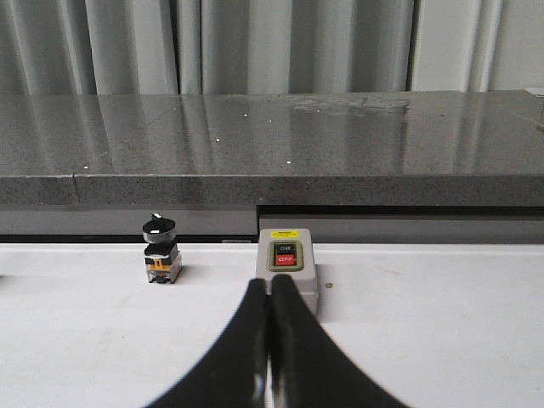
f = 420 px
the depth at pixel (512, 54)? 103.8 cm.
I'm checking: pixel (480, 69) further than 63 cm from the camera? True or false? True.
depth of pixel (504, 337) 37.3 cm.
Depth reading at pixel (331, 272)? 47.6 cm.
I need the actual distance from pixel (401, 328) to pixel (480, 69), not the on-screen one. 88.7 cm.
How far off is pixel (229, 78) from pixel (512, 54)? 71.5 cm.
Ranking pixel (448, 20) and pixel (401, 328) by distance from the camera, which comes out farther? Pixel (448, 20).
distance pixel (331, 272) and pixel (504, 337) 17.5 cm.
